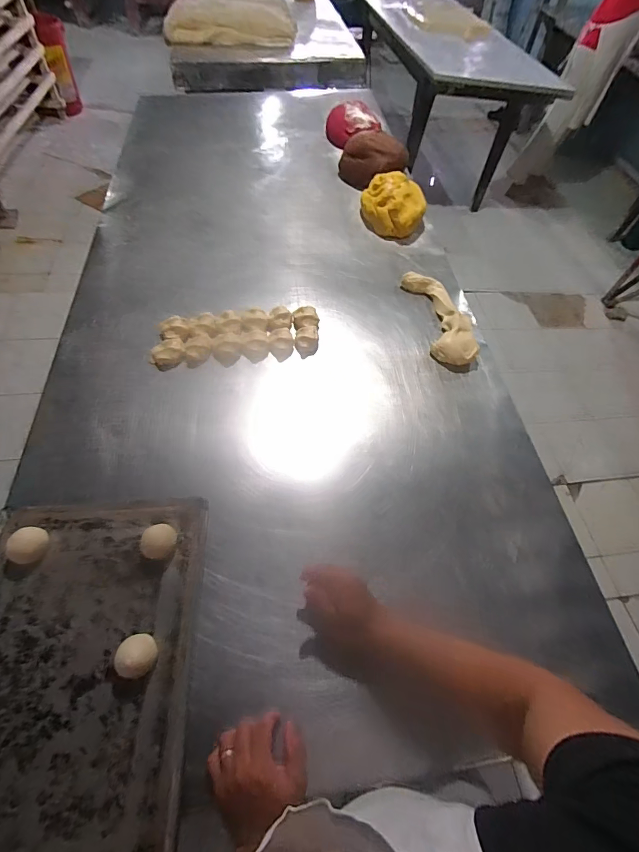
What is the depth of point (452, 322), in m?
0.875
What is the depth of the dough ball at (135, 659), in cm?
50.3
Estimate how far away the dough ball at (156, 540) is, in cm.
58.9
